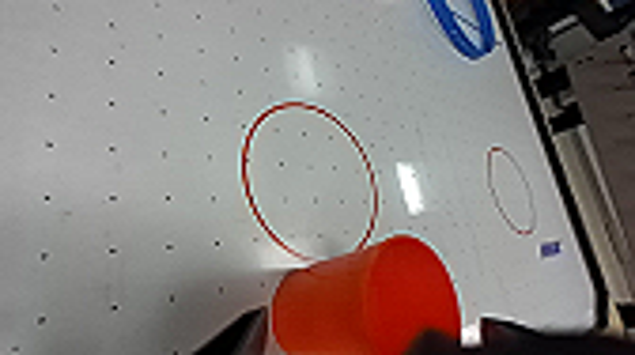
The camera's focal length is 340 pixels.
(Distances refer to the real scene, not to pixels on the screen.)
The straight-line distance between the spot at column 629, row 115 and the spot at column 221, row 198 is 2004 millimeters.
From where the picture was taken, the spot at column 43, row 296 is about 141 millimeters away.
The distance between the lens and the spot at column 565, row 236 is 528 millimeters.
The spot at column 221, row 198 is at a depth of 202 millimeters.
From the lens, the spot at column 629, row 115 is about 1541 millimeters away.
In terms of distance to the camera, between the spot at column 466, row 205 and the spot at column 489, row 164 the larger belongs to the spot at column 489, row 164.
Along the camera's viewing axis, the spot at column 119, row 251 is 163 millimeters out.
